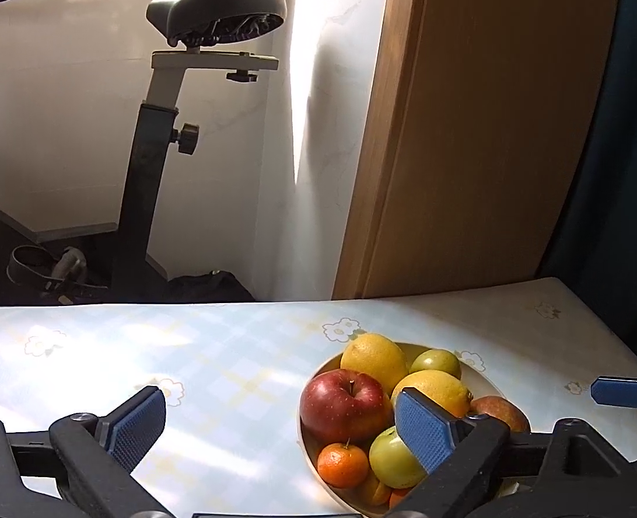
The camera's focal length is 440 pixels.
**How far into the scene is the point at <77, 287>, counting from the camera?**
Somewhere near 53.6 centimetres.

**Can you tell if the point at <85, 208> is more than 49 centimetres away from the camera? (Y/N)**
Y

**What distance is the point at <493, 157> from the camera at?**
Looks like 48.4 centimetres.

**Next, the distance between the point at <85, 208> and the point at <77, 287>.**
About 49.7 centimetres apart.

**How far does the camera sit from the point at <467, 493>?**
Around 6.8 centimetres.

